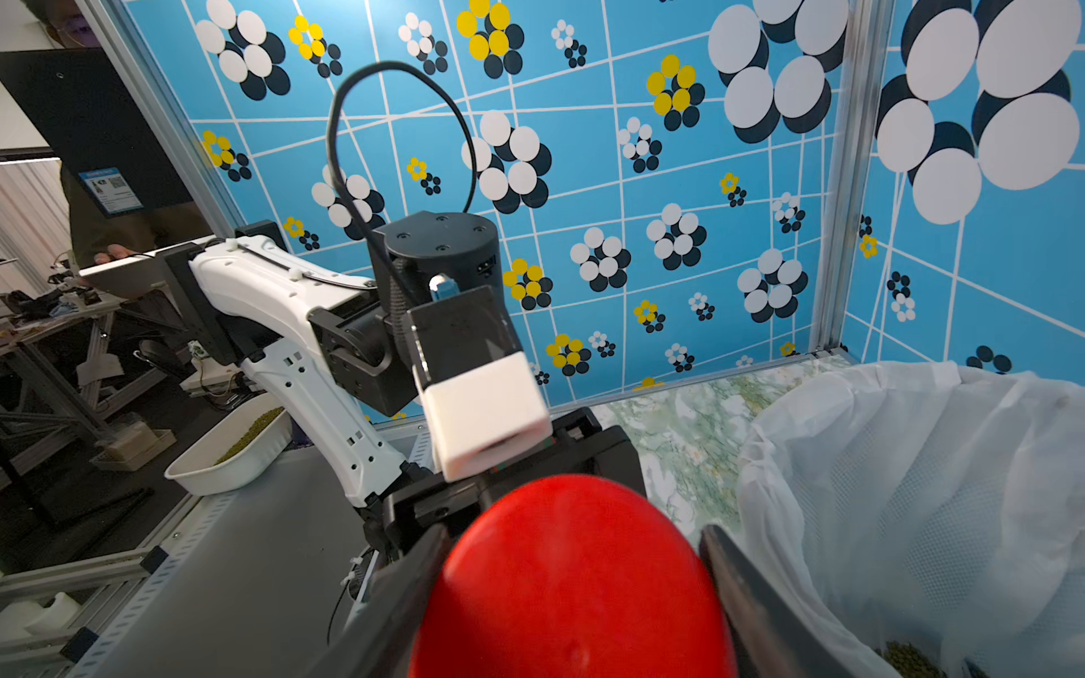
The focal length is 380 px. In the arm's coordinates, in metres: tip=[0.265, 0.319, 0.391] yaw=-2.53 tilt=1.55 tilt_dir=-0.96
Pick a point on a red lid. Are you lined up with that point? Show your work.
Red lid: pixel (574, 587)
Spot straight below the gripper: (565, 547)
Gap right in the picture ≈ 0.003 m
Gap up in the picture ≈ -0.017 m
Picture right, in the arm's axes = (cos(yaw), sin(yaw)) = (cos(-2.53), sin(-2.53)) = (-0.819, -0.574)
Picture up, in the arm's axes = (-sin(yaw), cos(yaw)) = (0.574, -0.819)
Move = gap right × picture right + gap up × picture up = 0.003 × (-0.819, -0.574) + (-0.017) × (0.574, -0.819) = (-0.012, 0.012) m
Target = tip + move = (0.265, 0.319) + (-0.012, 0.012) = (0.253, 0.331) m
Distance to move = √((-0.012)² + 0.012²) = 0.017 m
Lined up (within 0.02 m)? 0.017 < 0.02, so yes
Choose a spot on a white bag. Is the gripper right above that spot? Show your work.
White bag: pixel (913, 474)
Spot straight below the gripper: (565, 547)
Gap right in the picture ≈ 0.253 m
Gap up in the picture ≈ 0.156 m
Picture right, in the arm's axes = (cos(yaw), sin(yaw)) = (cos(-2.53), sin(-2.53)) = (-0.819, -0.574)
Picture up, in the arm's axes = (-sin(yaw), cos(yaw)) = (0.574, -0.819)
Move = gap right × picture right + gap up × picture up = 0.253 × (-0.819, -0.574) + 0.156 × (0.574, -0.819) = (-0.118, -0.273) m
Target = tip + move = (0.265, 0.319) + (-0.118, -0.273) = (0.147, 0.046) m
Distance to move = √((-0.118)² + (-0.273)²) = 0.297 m
Lined up (within 0.02 m)? 0.297 ≥ 0.02, so no
